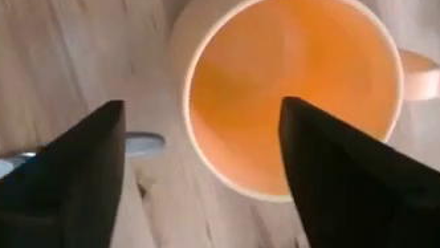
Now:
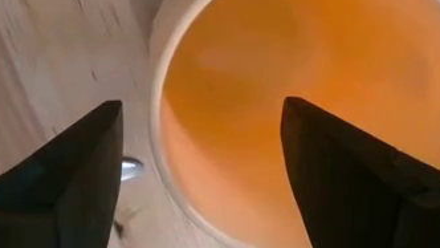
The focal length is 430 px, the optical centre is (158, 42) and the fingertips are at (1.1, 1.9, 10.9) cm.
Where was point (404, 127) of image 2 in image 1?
[355, 115]
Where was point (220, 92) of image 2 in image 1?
[230, 84]
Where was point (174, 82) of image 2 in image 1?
[197, 78]
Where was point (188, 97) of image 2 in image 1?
[205, 89]
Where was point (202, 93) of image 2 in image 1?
[216, 84]
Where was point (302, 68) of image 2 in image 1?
[288, 72]
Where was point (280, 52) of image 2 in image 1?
[273, 60]
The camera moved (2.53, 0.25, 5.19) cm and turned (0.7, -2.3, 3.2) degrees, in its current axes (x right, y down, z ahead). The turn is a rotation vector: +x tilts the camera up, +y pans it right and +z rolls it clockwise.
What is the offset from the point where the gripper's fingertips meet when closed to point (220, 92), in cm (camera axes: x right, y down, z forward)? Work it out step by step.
Match in image 1: (230, 84)
Lens distortion: small
Without the rotation = (230, 84) rotated by (-0.7, 2.3, -3.2) degrees = (250, 85)
Shift in x = 250 - 220 = 30 px
Pixels from centre = 250 - 158 = 92 px
Depth = (focal length * move right - pixels from centre * move ahead) / shift = (430 * 2.53 - 92 * 5.19) / 30 = (1087.9 - 477.48) / 30 = 610.42 / 30 = 20.3 cm
Right of the camera = (x - centre x) * depth / focal length = (220 - 158) * 20.3 / 430 = 2.9 cm
Down from the camera = (y - centre y) * depth / focal length = (92 - 42) * 20.3 / 430 = 2.4 cm
From the fingertips = (right, down, depth) - fingertips = (2.9, 2.4, 20.3) - (1.1, 1.9, 10.9) = (1.8, 0.5, 9.4) cm
Between the fingers? no
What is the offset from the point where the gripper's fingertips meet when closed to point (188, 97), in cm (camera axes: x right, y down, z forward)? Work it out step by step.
Match in image 1: (205, 89)
Lens distortion: small
Without the rotation = (205, 89) rotated by (-0.7, 2.3, -3.2) degrees = (225, 91)
Shift in x = 225 - 188 = 37 px
Pixels from centre = 225 - 158 = 67 px
Depth = (focal length * move right - pixels from centre * move ahead) / shift = (430 * 2.53 - 67 * 5.19) / 37 = (1087.9 - 347.73) / 37 = 740.17 / 37 = 20.0 cm
Right of the camera = (x - centre x) * depth / focal length = (188 - 158) * 20.0 / 430 = 1.4 cm
Down from the camera = (y - centre y) * depth / focal length = (97 - 42) * 20.0 / 430 = 2.6 cm
From the fingertips = (right, down, depth) - fingertips = (1.4, 2.6, 20.0) - (1.1, 1.9, 10.9) = (0.3, 0.7, 9.1) cm
Between the fingers? no
